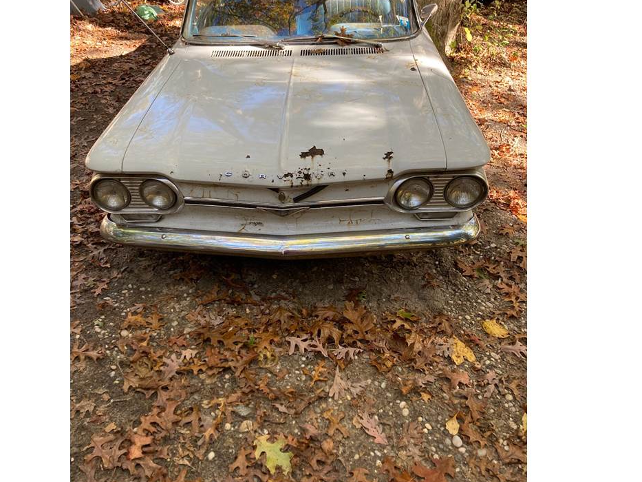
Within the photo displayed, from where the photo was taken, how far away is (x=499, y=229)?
12.0 feet

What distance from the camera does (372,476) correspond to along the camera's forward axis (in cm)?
213

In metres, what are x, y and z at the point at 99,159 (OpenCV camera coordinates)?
(-1.12, -0.41, 2.43)

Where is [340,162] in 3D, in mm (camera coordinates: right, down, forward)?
(94, -383, 2410)

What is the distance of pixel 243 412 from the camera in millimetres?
2341

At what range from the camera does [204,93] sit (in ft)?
9.16

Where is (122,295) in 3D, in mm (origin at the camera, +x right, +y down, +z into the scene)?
(-1220, 332, 2970)

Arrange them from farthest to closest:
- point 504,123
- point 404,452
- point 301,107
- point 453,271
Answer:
point 504,123, point 453,271, point 301,107, point 404,452

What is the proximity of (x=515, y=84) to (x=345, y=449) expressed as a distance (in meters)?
5.29

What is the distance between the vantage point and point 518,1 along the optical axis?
8.90 m

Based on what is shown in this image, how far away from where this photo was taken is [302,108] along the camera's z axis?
2646mm

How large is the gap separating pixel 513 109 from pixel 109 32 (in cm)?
577

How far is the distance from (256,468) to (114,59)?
5960 millimetres

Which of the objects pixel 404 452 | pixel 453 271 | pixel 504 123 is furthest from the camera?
pixel 504 123

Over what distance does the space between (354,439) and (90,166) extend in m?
1.83

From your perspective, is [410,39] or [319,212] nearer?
[319,212]

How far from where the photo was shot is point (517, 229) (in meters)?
3.66

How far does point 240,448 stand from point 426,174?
61.5 inches

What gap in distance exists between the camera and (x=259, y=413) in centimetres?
234

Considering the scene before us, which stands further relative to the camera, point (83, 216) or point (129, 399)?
point (83, 216)

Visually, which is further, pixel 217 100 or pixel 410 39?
pixel 410 39

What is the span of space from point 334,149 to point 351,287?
3.16 ft

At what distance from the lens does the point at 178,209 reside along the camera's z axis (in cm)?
254
